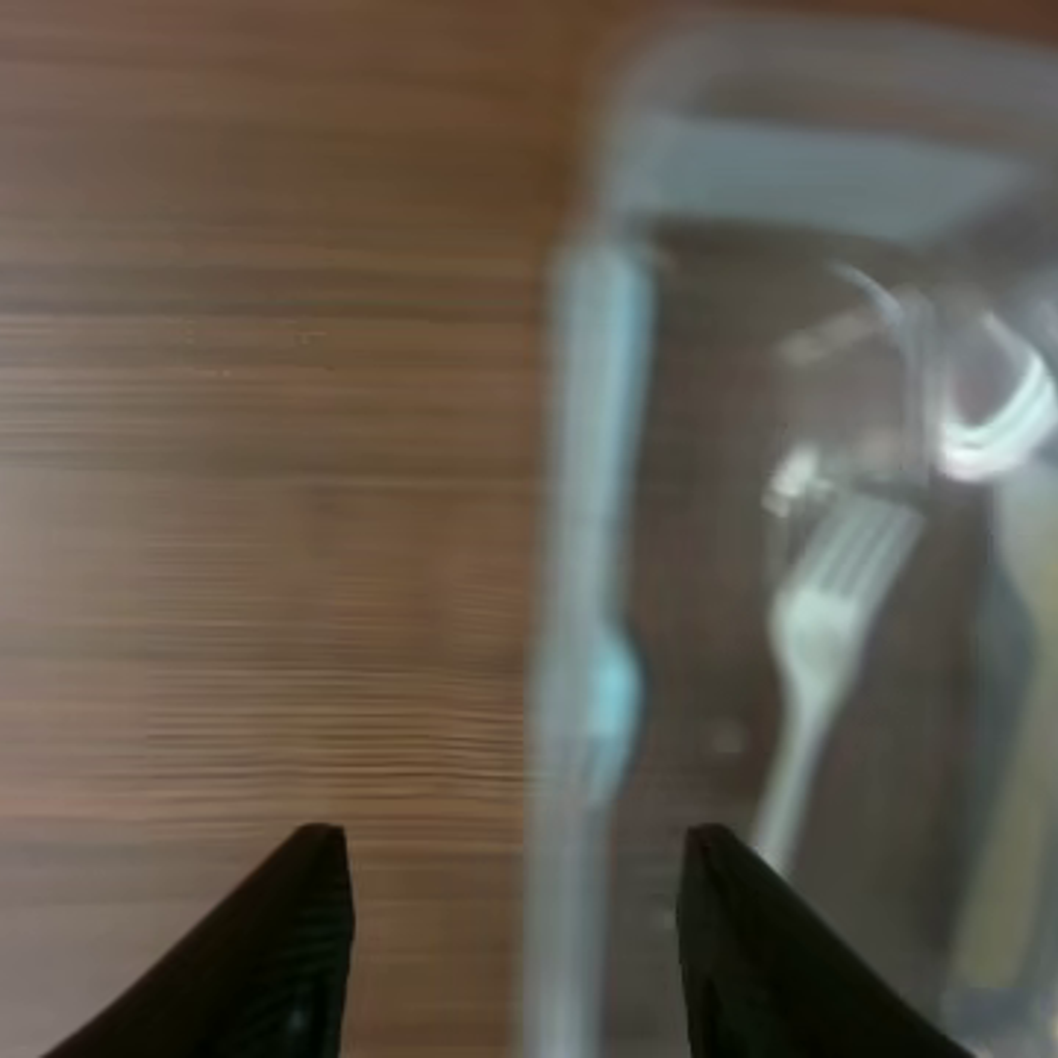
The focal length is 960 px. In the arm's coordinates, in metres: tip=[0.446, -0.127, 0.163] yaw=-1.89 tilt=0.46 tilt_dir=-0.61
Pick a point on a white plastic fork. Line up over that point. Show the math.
White plastic fork: at (827, 603)
Going straight down, the gripper lands at: (435, 640)
Error right in the image ≈ 0.116 m
Error up in the image ≈ 0.009 m
Image right, in the arm's axes = (cos(yaw), sin(yaw)) = (cos(-1.89), sin(-1.89)) = (-0.314, -0.949)
Image up, in the arm's axes = (-sin(yaw), cos(yaw)) = (0.949, -0.314)
Move = error right × image right + error up × image up = 0.116 × (-0.314, -0.949) + 0.009 × (0.949, -0.314) = (-0.028, -0.113) m
New position = tip + move = (0.446, -0.127) + (-0.028, -0.113) = (0.418, -0.240) m
Length of the move = √((-0.028)² + (-0.113)²) = 0.116 m
Lined up to begin with (within 0.02 m)? 0.116 ≥ 0.02, so no
